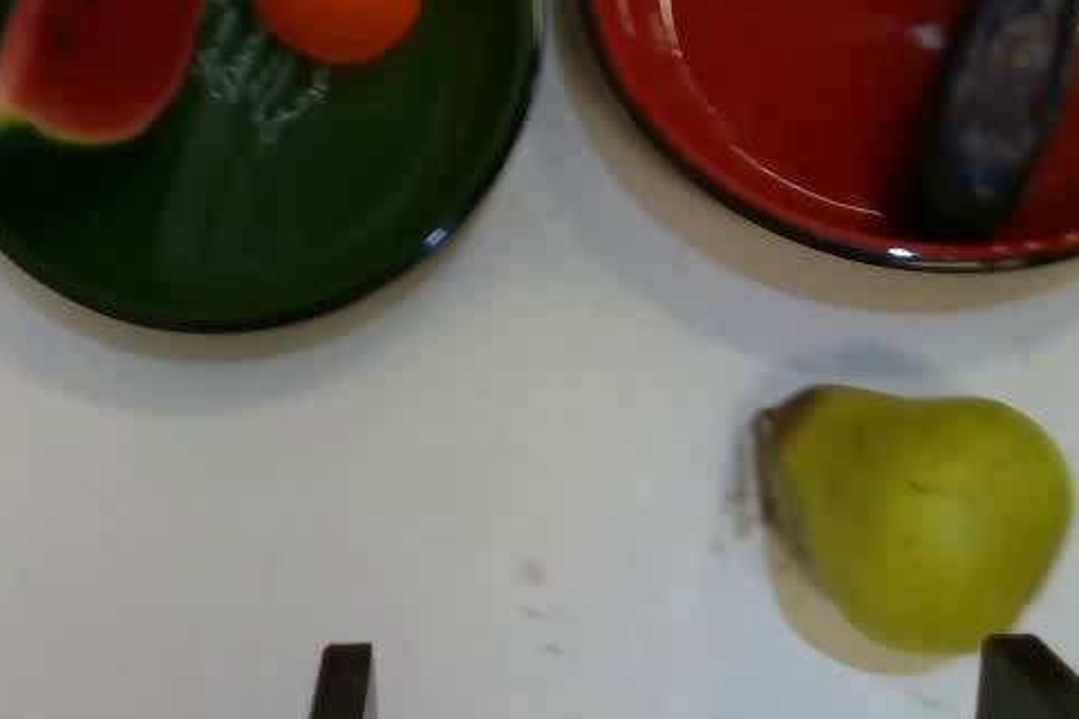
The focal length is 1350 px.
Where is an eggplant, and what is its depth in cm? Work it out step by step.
Position in the image: (1006, 63)
Edge pixels: (940, 50), (1065, 87)
Span in pixels = √((1065 − 940)² + (87 − 50)²) = 130 px
Real span ≈ 4.1 cm
Distance = focal length × real span / span in pixels = 1350 × 4.1 / 130 = 42.6 cm
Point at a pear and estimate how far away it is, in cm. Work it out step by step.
Position in the image: (914, 514)
Edge pixels: (760, 511), (1063, 540)
Span in pixels = √((1063 − 760)² + (540 − 511)²) = 304 px
Real span ≈ 9.4 cm
Distance = focal length × real span / span in pixels = 1350 × 9.4 / 304 = 41.7 cm
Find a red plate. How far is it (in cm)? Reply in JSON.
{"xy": [735, 88], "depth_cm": 48.3}
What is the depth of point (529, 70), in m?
0.46
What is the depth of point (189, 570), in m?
0.47
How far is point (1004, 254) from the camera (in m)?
0.43
